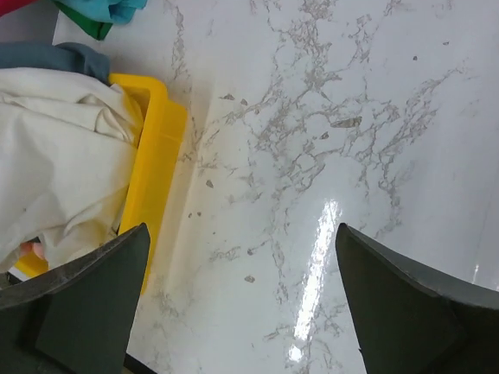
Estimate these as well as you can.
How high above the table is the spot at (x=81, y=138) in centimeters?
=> 7.7 centimeters
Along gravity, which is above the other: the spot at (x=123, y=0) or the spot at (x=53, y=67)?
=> The spot at (x=53, y=67)
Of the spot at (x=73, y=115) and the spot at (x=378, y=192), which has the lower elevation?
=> The spot at (x=378, y=192)
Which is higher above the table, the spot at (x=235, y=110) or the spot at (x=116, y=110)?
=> The spot at (x=116, y=110)
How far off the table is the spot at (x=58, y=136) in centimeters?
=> 8.8 centimeters
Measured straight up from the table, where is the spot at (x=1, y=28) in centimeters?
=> 4.7 centimeters
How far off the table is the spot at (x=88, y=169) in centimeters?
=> 7.2 centimeters
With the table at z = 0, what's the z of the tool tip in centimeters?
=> 15.9 centimeters
